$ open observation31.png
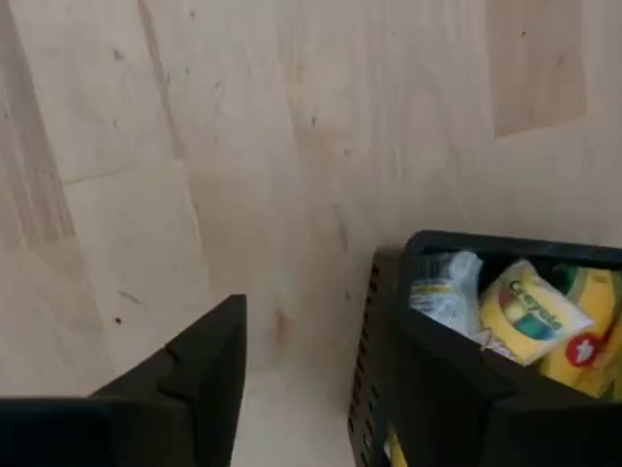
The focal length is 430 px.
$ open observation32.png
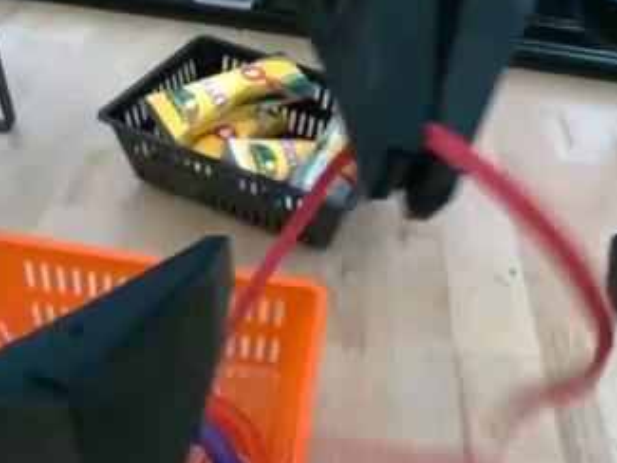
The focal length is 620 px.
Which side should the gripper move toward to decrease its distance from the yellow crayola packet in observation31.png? Right
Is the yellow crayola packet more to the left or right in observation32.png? Left
